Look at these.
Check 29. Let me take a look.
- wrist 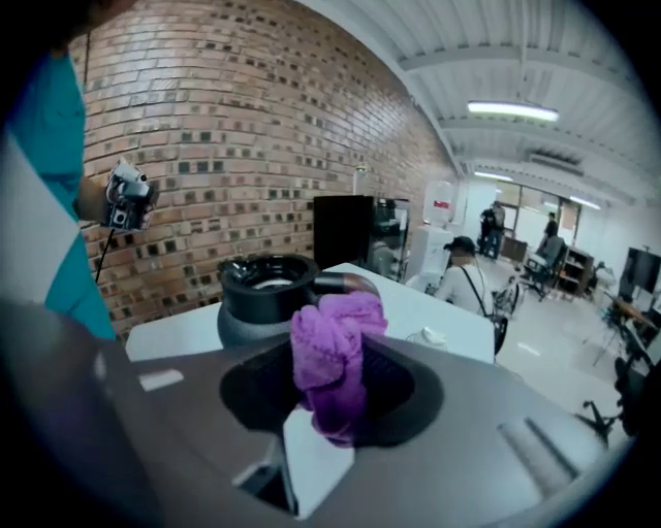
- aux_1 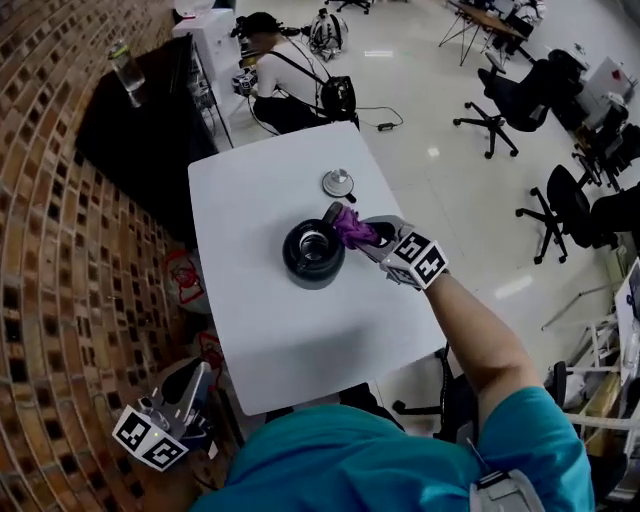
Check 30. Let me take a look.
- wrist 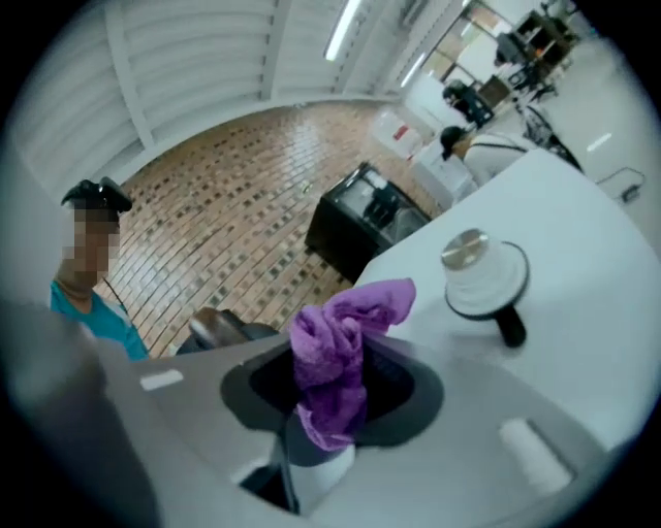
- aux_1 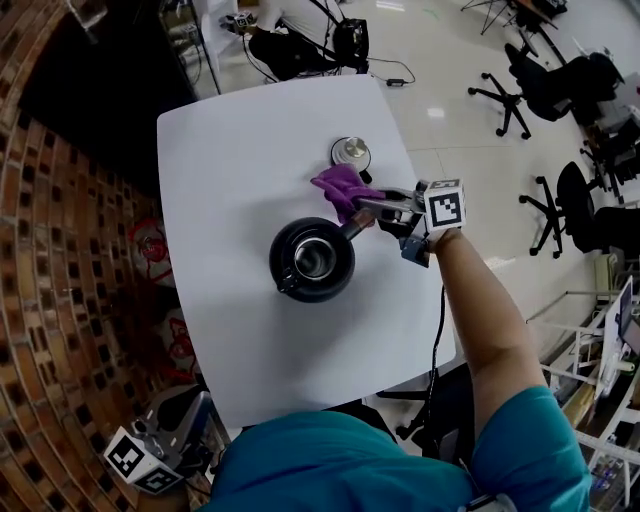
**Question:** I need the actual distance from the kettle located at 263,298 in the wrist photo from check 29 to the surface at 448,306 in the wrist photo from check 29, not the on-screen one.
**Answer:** 19.9 inches

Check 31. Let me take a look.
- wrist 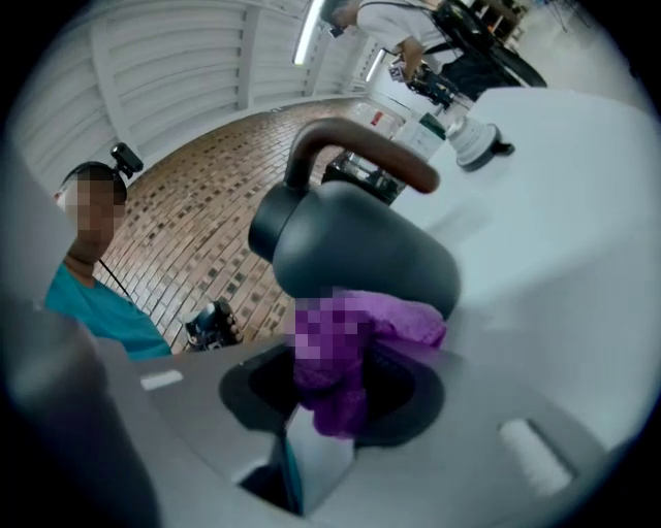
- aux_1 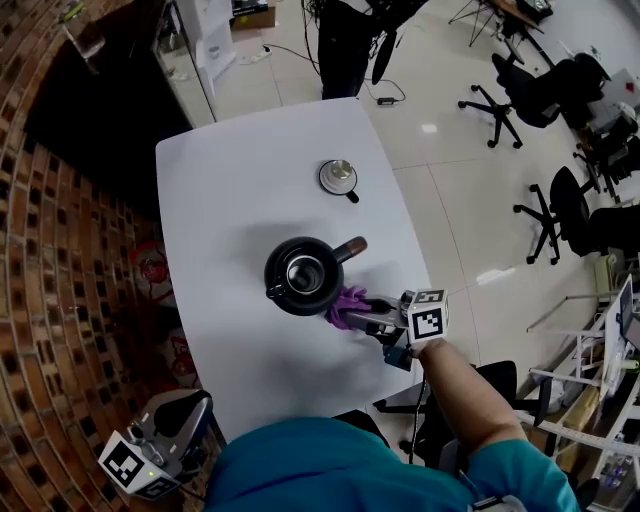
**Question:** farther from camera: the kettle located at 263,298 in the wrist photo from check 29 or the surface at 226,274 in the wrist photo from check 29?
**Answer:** the surface at 226,274 in the wrist photo from check 29

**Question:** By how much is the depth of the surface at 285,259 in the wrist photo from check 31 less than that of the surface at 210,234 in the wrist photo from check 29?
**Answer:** 17.1 inches

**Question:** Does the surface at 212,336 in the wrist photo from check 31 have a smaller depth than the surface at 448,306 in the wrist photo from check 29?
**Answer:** yes

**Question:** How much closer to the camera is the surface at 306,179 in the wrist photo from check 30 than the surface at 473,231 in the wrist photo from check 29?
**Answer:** 111.3 inches

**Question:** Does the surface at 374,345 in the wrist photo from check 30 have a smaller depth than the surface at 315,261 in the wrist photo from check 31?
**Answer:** yes

